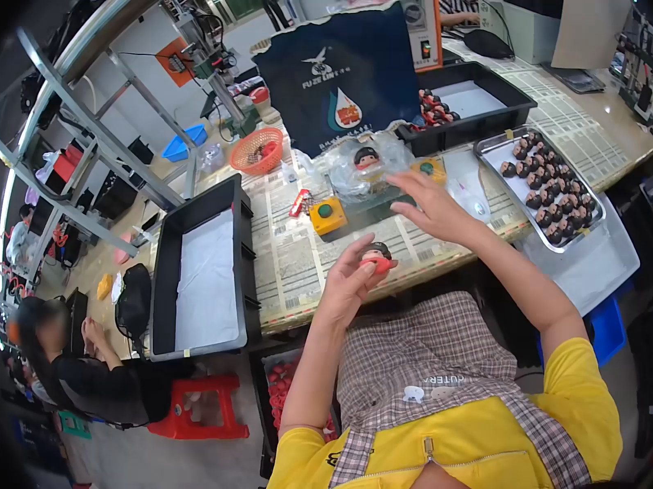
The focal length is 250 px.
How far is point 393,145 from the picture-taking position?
515 mm

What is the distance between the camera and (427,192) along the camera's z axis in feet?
1.058

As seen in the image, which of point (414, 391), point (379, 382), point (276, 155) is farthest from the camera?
point (276, 155)

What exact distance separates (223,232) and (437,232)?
0.560 meters

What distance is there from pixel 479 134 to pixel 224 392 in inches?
62.03

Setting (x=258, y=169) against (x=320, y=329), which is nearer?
(x=320, y=329)

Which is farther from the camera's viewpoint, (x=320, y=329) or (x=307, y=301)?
(x=307, y=301)

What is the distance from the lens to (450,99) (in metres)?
0.653

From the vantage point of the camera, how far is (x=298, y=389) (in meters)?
0.368

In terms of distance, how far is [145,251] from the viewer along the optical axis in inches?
32.42

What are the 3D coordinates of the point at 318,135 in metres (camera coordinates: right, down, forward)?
(-0.012, -0.148, 0.323)

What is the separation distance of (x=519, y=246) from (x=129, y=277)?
1.201m

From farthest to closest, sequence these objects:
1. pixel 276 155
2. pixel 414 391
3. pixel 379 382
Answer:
1. pixel 276 155
2. pixel 379 382
3. pixel 414 391

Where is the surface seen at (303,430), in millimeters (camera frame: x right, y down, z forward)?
(-43, 306, 332)

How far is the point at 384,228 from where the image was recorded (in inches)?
20.67

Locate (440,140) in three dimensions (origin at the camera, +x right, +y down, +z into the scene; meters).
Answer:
(0.271, -0.251, 0.526)

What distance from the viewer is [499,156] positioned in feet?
1.663

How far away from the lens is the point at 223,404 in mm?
1091

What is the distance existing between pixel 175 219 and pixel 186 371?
93.5 centimetres

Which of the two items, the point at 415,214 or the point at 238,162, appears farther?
the point at 238,162

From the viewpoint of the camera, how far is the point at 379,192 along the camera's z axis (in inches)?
19.52

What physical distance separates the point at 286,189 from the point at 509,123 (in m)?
0.668

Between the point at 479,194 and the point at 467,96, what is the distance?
0.448 m
